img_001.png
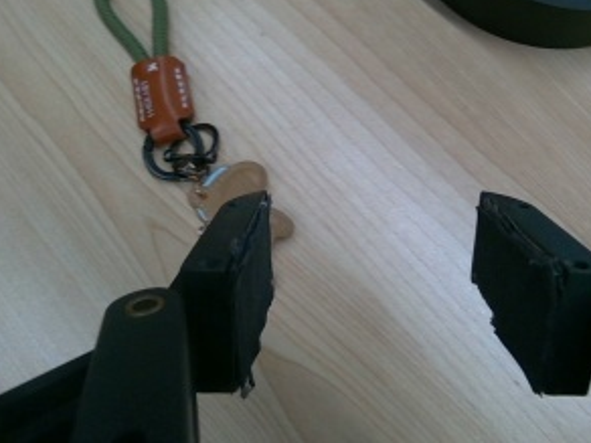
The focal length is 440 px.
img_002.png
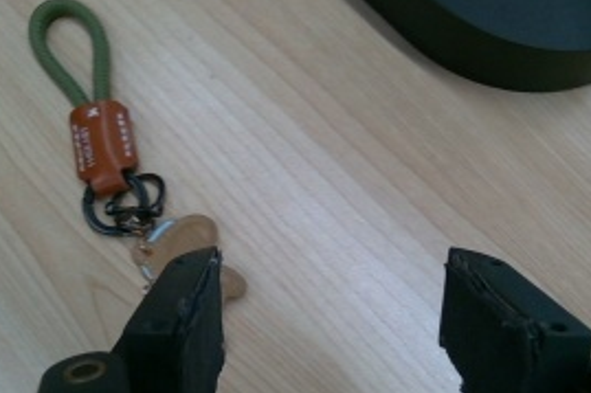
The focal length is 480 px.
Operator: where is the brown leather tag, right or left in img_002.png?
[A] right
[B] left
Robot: B
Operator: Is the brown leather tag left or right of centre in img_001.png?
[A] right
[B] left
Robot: B
